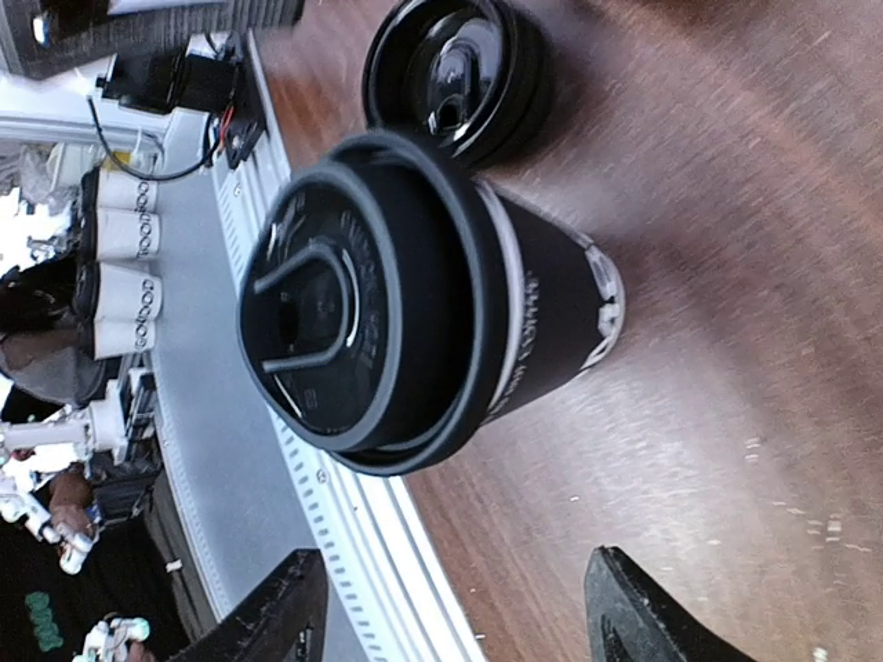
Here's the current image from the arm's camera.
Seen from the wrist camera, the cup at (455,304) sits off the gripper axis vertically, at 54 mm up.
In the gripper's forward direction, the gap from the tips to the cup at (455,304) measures 25 mm.
